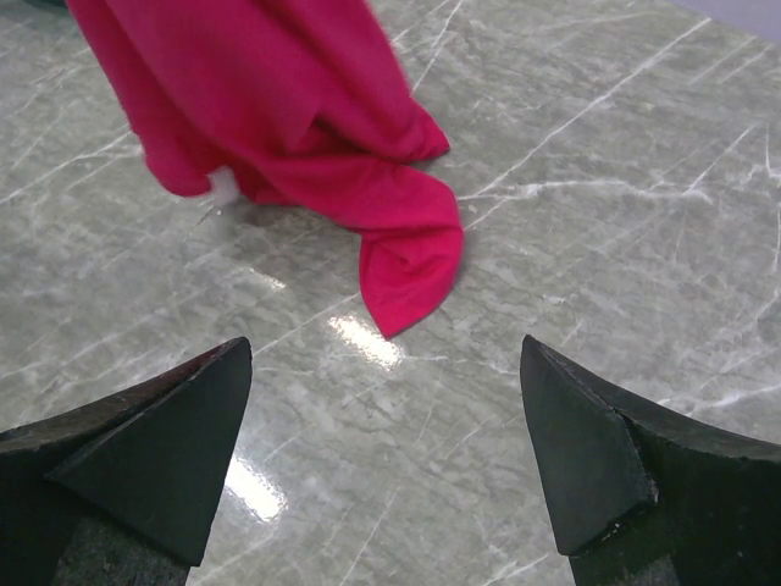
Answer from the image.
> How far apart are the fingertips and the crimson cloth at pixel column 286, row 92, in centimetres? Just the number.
21.7
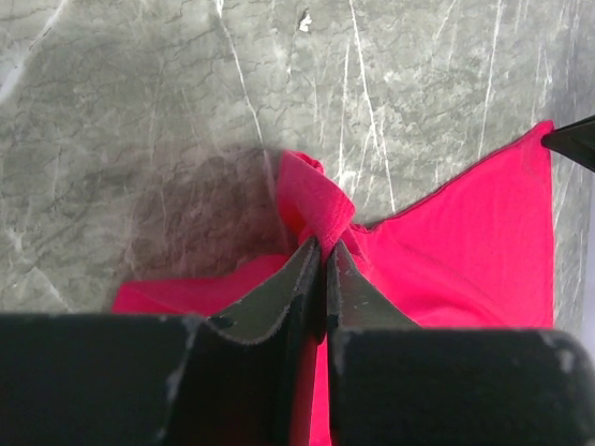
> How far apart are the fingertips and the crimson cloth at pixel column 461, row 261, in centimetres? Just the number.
30.9
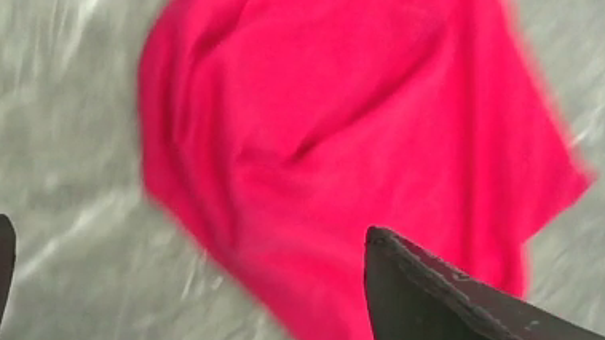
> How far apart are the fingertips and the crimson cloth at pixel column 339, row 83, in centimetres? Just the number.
25.6
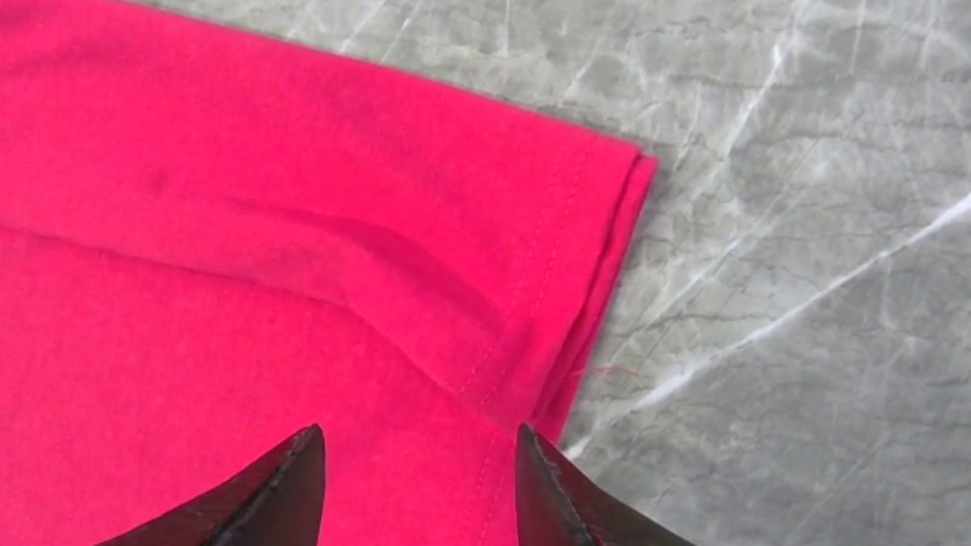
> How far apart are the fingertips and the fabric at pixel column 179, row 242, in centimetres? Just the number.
12.6
